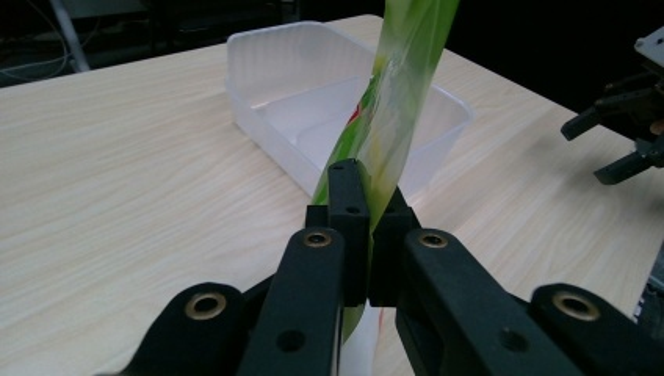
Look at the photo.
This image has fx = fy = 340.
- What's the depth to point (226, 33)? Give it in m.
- 1.160 metres
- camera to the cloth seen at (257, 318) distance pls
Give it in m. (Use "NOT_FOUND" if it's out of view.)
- NOT_FOUND
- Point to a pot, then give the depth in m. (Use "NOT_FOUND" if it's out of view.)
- NOT_FOUND
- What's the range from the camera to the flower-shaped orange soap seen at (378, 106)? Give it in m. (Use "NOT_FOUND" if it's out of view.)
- NOT_FOUND
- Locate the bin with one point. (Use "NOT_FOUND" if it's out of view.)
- (298, 101)
